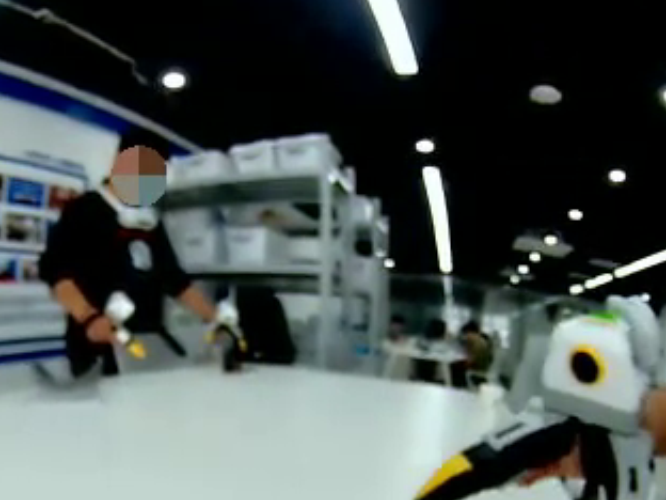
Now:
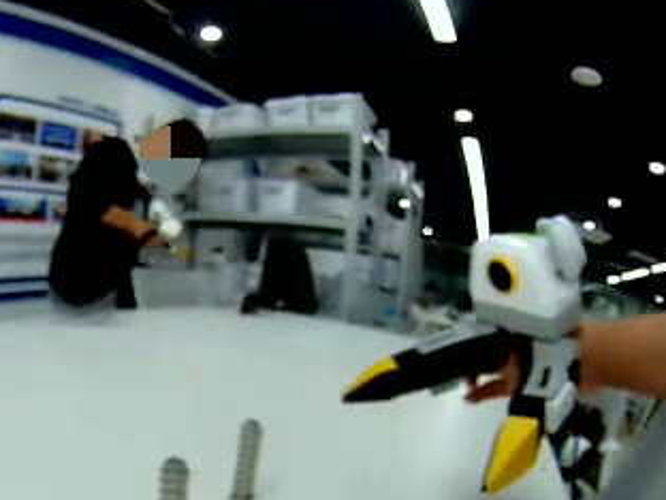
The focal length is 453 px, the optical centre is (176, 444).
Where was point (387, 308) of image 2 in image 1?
[361, 347]
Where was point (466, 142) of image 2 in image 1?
[427, 171]
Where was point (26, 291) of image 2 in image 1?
[0, 355]
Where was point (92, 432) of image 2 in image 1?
out of view
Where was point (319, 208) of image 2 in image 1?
[289, 254]
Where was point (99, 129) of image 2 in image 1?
[66, 184]
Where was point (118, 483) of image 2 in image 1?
out of view
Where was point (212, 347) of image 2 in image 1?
[213, 420]
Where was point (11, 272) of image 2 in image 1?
out of view
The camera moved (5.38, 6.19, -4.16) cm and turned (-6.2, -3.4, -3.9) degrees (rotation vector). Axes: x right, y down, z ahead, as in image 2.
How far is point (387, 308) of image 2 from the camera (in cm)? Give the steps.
Match in image 1: (361, 347)
Lens distortion: too large to triangulate
Estimated depth ~ 327.2 cm
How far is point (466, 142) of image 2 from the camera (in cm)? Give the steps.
Match in image 1: (427, 171)
Lens distortion: too large to triangulate
Estimated depth ~ 285.5 cm
